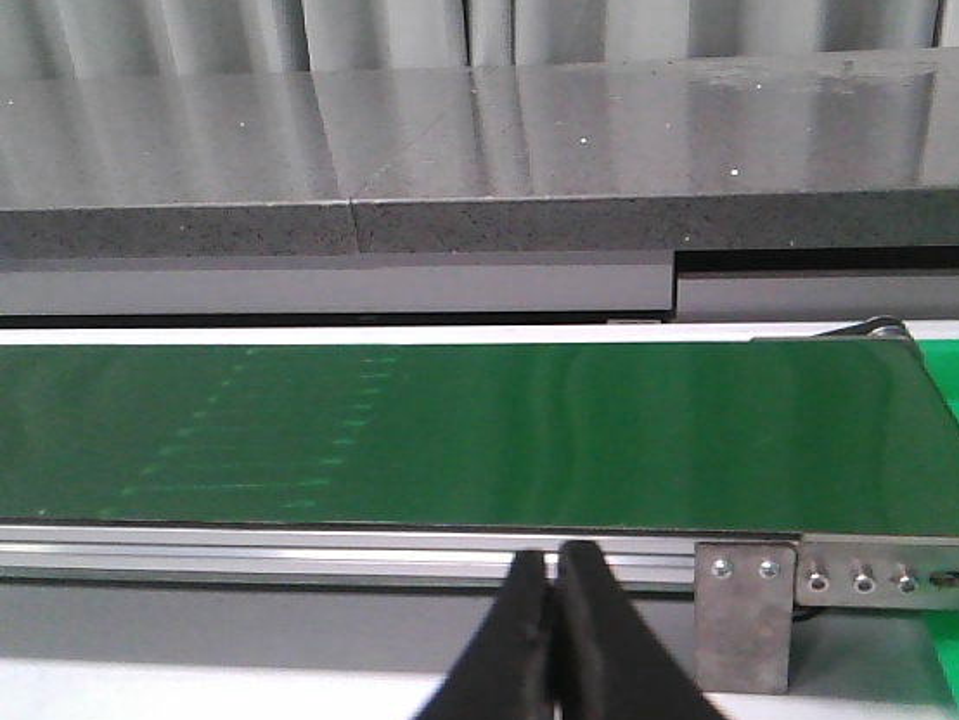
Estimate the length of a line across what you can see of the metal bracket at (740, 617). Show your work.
Real size ≈ 3.3 cm
Edges: (696, 617), (791, 617)
Size in pixels = 791 - 696 = 95 px
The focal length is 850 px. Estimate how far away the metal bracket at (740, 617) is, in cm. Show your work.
Distance from the camera = focal length × real size / size in pixels = 850 × 3.3 / 95 = 29.5 cm
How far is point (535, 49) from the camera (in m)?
1.13
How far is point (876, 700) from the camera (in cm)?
31.2
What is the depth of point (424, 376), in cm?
40.6
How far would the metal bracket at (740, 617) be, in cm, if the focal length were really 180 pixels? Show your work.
Distance from the camera = focal length × real size / size in pixels = 180 × 3.3 / 95 = 6.3 cm
